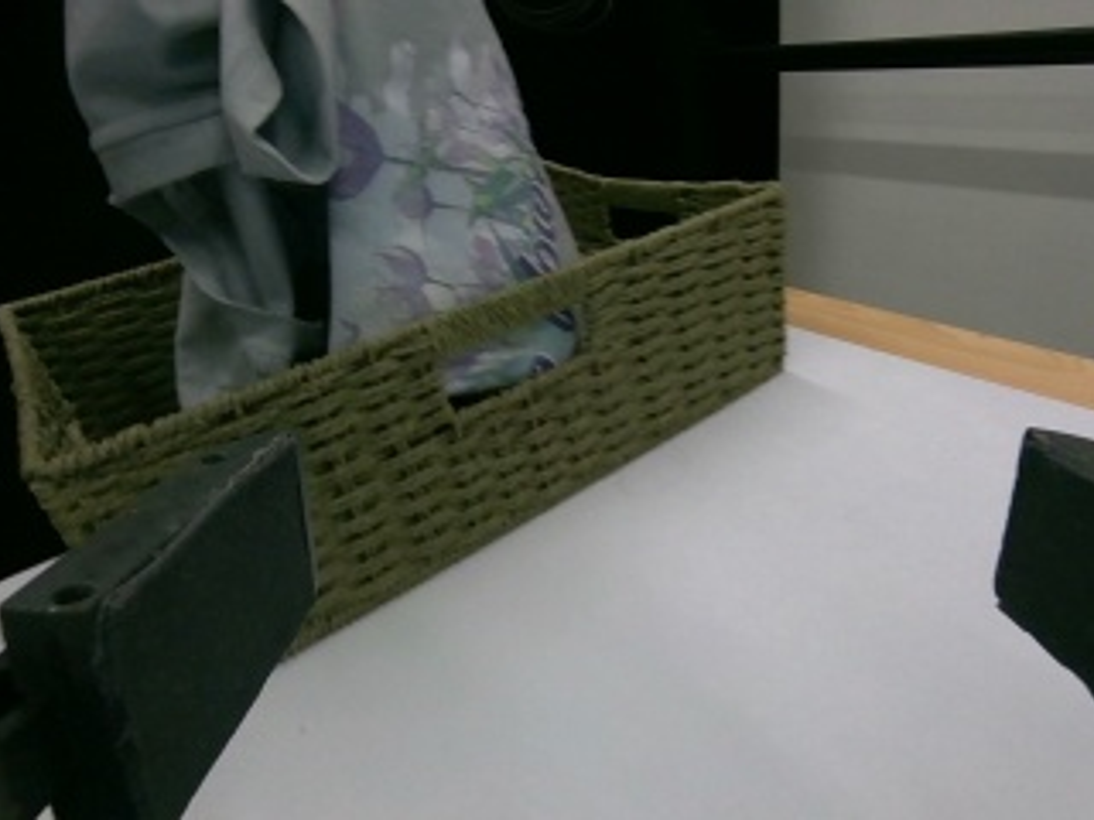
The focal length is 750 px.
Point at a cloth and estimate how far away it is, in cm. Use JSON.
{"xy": [309, 124], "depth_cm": 28.0}
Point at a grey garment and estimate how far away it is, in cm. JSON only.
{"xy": [203, 76], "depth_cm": 27.1}
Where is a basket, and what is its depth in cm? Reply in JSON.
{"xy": [429, 473], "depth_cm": 33.3}
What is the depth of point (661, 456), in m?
0.414
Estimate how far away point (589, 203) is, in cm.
55.8
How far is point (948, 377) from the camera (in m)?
0.438
